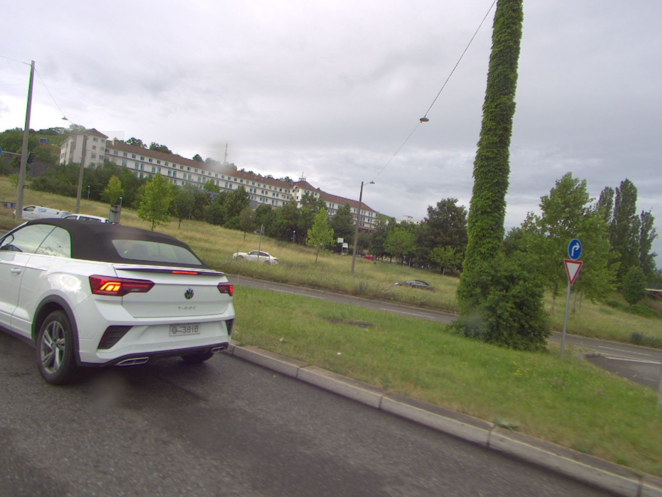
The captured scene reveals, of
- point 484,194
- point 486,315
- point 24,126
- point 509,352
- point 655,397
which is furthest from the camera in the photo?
point 24,126

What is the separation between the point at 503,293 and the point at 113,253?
11107 millimetres

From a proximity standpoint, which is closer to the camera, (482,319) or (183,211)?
(482,319)

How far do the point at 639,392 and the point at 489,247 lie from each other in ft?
18.4

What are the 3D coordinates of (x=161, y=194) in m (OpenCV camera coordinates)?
(-20.91, -6.45, 51.23)

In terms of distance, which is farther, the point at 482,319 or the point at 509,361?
the point at 482,319

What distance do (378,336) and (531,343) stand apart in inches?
219

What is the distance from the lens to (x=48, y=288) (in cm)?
393

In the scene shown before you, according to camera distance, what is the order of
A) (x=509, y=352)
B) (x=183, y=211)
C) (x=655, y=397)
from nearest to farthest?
1. (x=655, y=397)
2. (x=509, y=352)
3. (x=183, y=211)

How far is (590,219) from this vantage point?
88.3 ft

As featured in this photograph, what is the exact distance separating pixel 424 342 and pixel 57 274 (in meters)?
6.76

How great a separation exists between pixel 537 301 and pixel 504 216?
2.88 meters

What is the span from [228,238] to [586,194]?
54.6m

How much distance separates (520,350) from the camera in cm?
1122

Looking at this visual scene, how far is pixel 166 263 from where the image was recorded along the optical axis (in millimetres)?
4268

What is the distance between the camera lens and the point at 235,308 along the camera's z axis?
469cm

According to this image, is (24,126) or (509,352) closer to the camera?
(509,352)

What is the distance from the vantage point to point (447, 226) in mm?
77728

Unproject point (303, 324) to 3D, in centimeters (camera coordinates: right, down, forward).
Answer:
(-57, 150, 837)

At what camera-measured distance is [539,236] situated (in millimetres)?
31591

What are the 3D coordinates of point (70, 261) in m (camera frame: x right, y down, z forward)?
(-2.53, 0.12, 4.02)

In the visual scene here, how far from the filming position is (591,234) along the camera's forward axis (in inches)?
1058

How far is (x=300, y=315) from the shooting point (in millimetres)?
9991
